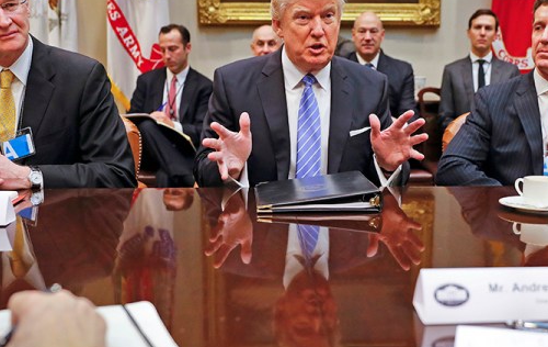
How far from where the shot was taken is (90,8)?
242 inches

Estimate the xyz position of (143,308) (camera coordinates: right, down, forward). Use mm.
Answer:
(-196, 201, 1070)

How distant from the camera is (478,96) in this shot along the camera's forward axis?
2781 mm

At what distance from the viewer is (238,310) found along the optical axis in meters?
1.11

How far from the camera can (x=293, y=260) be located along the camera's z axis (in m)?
1.37

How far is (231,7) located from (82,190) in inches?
170

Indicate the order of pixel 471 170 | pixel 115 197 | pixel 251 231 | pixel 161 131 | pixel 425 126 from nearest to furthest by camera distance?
pixel 251 231
pixel 115 197
pixel 471 170
pixel 161 131
pixel 425 126

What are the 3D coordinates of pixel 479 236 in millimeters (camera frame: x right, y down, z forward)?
(457, 140, 1552)

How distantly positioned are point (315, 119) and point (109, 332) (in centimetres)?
176

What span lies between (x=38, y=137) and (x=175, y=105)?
332cm

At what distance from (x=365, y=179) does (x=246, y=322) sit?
1.02m

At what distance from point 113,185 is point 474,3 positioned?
481 cm

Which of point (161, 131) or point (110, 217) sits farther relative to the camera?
point (161, 131)

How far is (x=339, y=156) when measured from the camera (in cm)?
258

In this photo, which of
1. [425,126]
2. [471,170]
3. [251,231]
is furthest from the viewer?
[425,126]

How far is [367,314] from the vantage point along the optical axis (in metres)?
1.08

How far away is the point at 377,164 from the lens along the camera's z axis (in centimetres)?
244

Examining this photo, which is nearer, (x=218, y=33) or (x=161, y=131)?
(x=161, y=131)

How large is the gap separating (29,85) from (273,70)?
90 cm

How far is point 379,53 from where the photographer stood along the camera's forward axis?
5942mm

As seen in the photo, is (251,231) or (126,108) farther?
(126,108)

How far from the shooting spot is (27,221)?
68.7 inches

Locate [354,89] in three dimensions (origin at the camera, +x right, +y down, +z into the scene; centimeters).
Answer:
(31, -33, 272)
